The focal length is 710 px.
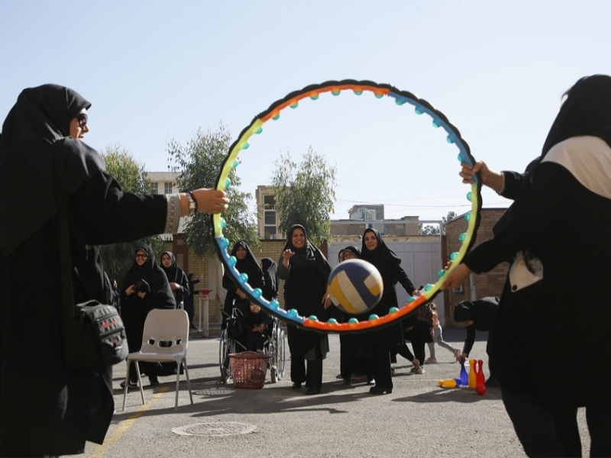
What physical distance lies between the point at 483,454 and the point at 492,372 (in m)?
2.65

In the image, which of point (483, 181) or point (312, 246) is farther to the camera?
point (312, 246)

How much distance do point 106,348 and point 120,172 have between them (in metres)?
37.9

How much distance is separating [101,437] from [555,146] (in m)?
2.70

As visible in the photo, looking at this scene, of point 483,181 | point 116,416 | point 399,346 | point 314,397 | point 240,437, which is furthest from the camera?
point 399,346

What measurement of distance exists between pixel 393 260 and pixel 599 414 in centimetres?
711

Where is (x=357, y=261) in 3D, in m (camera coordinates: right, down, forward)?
(0.38, 0.24, 5.25)

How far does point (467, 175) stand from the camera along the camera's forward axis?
4297mm

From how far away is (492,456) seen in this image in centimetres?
612

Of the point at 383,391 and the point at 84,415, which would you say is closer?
the point at 84,415

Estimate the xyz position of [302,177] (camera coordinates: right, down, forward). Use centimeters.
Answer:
(-10, -188, 2588)

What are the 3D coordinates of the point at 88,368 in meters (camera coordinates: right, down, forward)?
(-1.05, 0.67, 3.44)

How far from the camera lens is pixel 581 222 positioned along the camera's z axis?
3.53 m

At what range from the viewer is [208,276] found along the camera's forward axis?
117ft

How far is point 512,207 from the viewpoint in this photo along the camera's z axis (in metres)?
3.74

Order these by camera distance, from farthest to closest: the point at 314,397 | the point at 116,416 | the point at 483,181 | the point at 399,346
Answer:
the point at 399,346 → the point at 314,397 → the point at 116,416 → the point at 483,181

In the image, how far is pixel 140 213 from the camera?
354 cm

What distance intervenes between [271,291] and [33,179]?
33.3 feet

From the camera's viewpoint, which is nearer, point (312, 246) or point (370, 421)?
point (370, 421)

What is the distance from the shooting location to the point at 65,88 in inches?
150

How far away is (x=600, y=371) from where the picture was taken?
136 inches

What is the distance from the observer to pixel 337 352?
63.7 feet

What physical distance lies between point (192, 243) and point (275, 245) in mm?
4181
